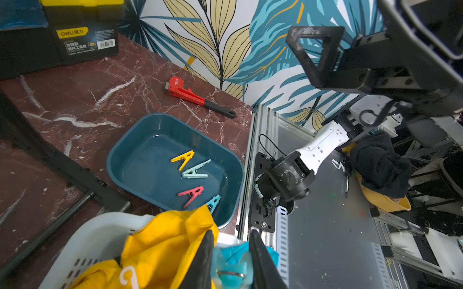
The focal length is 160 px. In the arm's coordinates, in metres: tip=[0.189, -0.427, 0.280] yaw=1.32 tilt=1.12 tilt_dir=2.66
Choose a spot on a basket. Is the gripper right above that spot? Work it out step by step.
Basket: at (95, 244)
Going straight down, the gripper lands at: (180, 249)
Gap right in the image ~ -0.099 m
Gap up in the image ~ 0.004 m
Image right, in the arm's axes = (cos(yaw), sin(yaw)) = (cos(1.32), sin(1.32)) = (0.248, 0.969)
Image up, in the arm's axes = (-sin(yaw), cos(yaw)) = (-0.969, 0.248)
Move = gap right * image right + gap up * image up = -0.099 * (0.248, 0.969) + 0.004 * (-0.969, 0.248) = (-0.028, -0.095) m
Target = tip + move = (0.189, -0.427) + (-0.028, -0.095) = (0.161, -0.522) m
Length of the move = sqrt((-0.028)**2 + (-0.095)**2) = 0.099 m
Lined up (within 0.02 m)? 0.099 >= 0.02, so no
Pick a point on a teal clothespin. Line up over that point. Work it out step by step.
Teal clothespin: at (190, 174)
Going straight down, the gripper lands at: (180, 249)
Gap right in the image ~ 0.019 m
Gap up in the image ~ 0.145 m
Image right, in the arm's axes = (cos(yaw), sin(yaw)) = (cos(1.32), sin(1.32)) = (0.248, 0.969)
Image up, in the arm's axes = (-sin(yaw), cos(yaw)) = (-0.969, 0.248)
Move = gap right * image right + gap up * image up = 0.019 * (0.248, 0.969) + 0.145 * (-0.969, 0.248) = (-0.136, 0.054) m
Target = tip + move = (0.189, -0.427) + (-0.136, 0.054) = (0.053, -0.373) m
Length of the move = sqrt((-0.136)**2 + 0.054**2) = 0.146 m
Lined up before the move (within 0.02 m)? 0.146 >= 0.02, so no
